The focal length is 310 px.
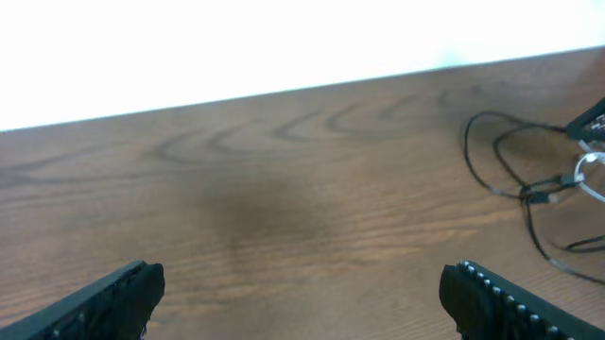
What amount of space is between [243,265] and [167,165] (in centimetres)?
19.8

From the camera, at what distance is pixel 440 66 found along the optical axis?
65.7 centimetres

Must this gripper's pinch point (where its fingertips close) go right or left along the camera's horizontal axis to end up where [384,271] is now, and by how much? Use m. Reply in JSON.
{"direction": "right", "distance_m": 0.106}

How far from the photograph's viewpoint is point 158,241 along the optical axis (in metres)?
0.400

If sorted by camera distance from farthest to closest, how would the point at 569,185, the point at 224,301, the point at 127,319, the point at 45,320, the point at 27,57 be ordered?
the point at 569,185 > the point at 27,57 > the point at 224,301 > the point at 127,319 > the point at 45,320

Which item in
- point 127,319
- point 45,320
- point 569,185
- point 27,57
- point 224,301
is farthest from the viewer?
point 569,185

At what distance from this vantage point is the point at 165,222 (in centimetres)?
41.5

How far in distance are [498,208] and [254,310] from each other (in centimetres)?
39.4

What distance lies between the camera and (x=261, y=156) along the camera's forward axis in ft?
1.612

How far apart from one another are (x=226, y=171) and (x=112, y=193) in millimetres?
161

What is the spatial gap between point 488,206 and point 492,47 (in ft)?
1.276

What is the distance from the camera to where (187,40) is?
447 mm

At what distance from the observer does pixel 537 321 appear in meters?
0.063

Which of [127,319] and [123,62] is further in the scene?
[123,62]

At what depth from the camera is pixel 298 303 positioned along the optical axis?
37.2cm

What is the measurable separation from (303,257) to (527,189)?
38.8cm

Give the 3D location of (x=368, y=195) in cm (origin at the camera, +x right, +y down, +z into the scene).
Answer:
(9.6, 3.7, 46.7)

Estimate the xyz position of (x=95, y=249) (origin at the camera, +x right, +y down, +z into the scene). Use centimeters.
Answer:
(-26.6, 10.1, 38.5)

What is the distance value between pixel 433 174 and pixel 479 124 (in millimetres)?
172

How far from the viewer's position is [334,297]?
0.379m

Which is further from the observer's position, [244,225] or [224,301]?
[244,225]

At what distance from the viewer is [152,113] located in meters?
0.521

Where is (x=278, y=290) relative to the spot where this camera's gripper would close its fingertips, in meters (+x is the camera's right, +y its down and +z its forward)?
(-0.032, 0.114, 0.283)

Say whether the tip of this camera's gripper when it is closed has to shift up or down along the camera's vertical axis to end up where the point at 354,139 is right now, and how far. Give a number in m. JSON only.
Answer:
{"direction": "up", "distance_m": 0.087}

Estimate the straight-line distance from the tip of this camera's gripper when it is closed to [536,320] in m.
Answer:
0.059

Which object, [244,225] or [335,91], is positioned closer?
[244,225]

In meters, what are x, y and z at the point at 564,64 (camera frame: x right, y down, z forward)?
(0.619, -0.252, 0.723)
